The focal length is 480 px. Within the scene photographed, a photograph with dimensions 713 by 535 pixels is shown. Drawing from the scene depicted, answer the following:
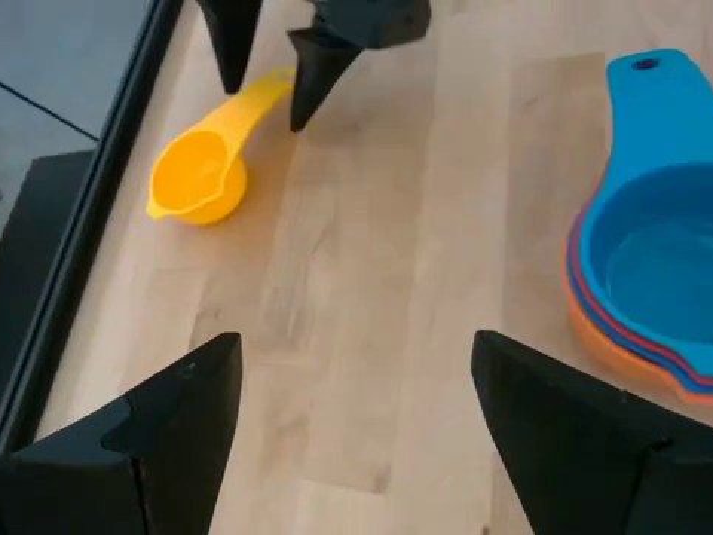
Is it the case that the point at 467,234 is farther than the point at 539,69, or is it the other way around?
the point at 539,69

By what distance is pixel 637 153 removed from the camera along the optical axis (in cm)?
18.7

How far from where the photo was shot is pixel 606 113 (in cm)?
26.3

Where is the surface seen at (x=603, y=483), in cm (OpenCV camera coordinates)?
(3.5, 3.1, 7.0)

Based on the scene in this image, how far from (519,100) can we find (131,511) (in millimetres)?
287

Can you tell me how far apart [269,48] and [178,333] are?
0.232 metres

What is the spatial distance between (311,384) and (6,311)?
1887 mm

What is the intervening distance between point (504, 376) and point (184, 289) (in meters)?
0.265

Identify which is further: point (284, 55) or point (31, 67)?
point (31, 67)

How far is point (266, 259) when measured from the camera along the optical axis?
30.5cm

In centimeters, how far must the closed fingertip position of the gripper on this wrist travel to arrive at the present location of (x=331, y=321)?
16.5

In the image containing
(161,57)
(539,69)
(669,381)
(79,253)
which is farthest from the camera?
(161,57)

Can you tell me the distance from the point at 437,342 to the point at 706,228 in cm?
12.2

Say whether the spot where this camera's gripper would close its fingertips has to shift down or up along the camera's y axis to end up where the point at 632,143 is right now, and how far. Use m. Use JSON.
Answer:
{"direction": "up", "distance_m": 0.067}

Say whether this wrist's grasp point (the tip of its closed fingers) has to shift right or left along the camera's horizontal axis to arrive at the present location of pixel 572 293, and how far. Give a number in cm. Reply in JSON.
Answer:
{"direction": "right", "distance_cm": 7.8}

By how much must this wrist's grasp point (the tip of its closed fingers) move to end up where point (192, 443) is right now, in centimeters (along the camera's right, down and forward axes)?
(-2.8, 0.7, -3.8)

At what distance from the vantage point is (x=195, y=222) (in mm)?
323

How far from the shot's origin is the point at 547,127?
27.2cm

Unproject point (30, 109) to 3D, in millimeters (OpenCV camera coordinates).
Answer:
(-1503, -730, 2106)

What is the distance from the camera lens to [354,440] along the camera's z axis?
245 mm

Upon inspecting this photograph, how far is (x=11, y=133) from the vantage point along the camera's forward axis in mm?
2094

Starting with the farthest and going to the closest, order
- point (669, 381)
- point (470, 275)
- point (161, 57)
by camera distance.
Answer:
point (161, 57) → point (470, 275) → point (669, 381)

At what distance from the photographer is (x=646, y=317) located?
0.196 metres

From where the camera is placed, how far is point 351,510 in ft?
0.766

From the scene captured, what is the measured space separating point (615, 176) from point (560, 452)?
5.43 inches

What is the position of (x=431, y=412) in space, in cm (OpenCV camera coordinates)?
(3.6, 7.1, 23.8)

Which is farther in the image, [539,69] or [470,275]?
[539,69]
